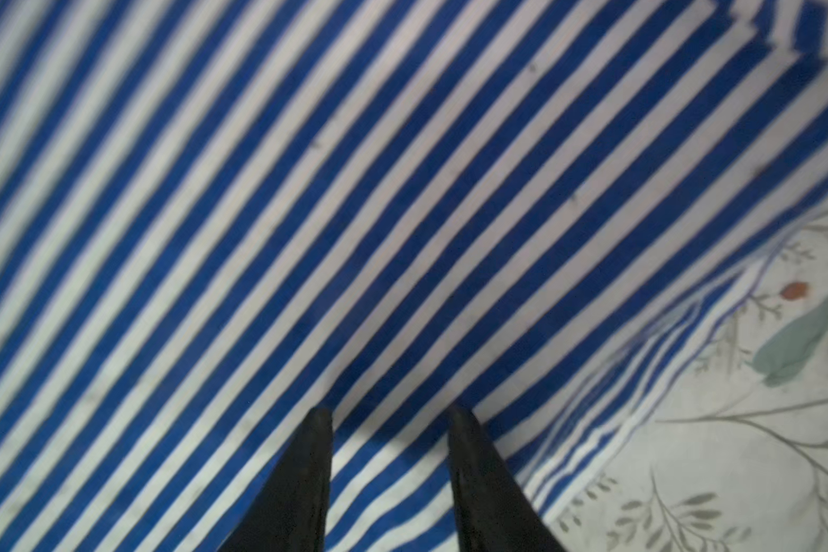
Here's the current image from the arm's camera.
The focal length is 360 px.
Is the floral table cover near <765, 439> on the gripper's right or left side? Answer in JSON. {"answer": "right"}
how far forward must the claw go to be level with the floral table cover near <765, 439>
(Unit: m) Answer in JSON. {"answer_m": 0.010}
